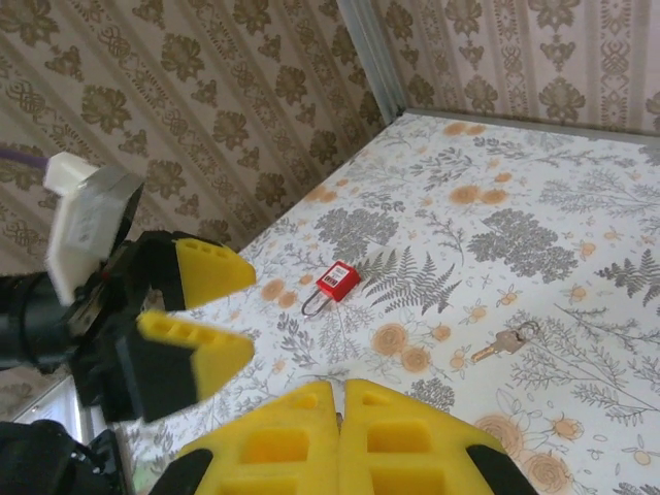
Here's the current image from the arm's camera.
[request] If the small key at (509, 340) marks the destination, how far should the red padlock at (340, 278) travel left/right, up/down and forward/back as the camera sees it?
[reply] 6.3 inches to the right, 1.9 inches down, 5.3 inches back
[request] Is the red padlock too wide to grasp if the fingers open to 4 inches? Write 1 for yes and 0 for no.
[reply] 0
